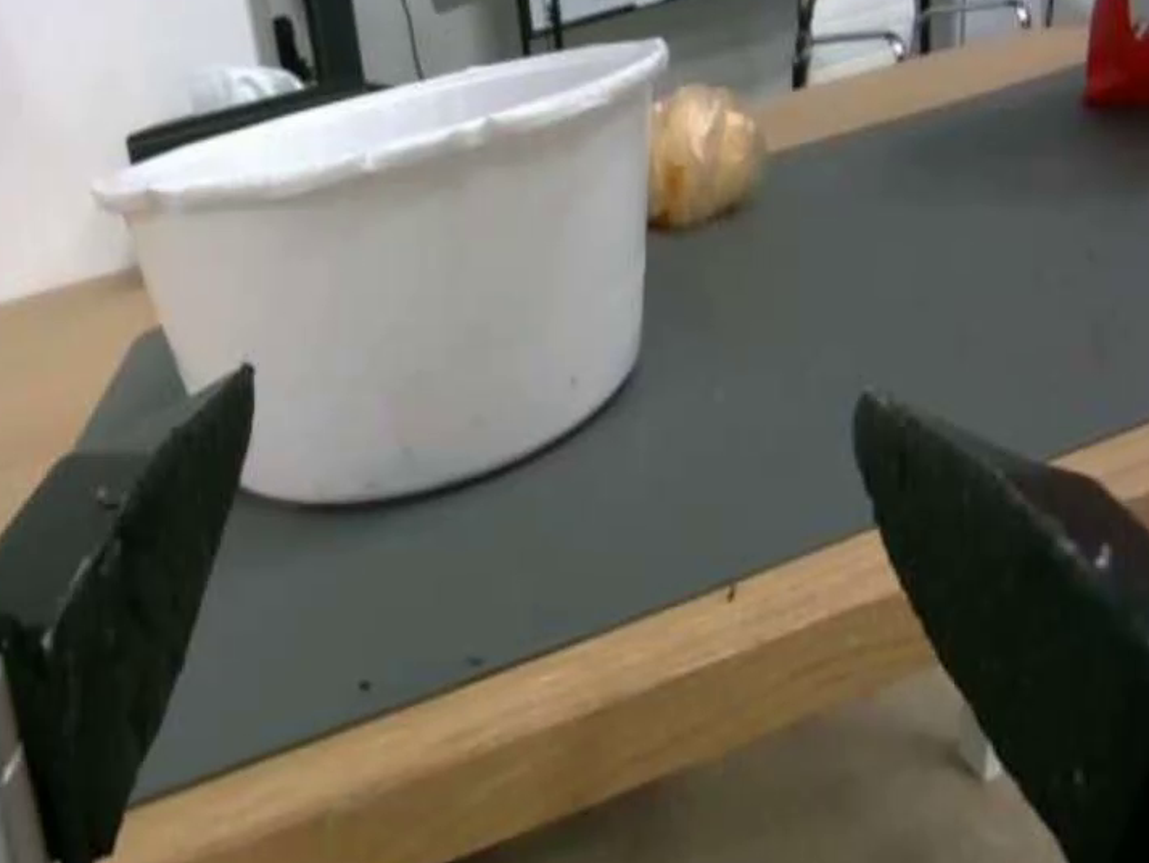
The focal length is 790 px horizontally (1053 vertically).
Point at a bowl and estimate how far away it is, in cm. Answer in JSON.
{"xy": [411, 289], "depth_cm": 23.7}
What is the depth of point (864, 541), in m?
0.216
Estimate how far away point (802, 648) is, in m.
0.201
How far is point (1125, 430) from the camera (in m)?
0.233
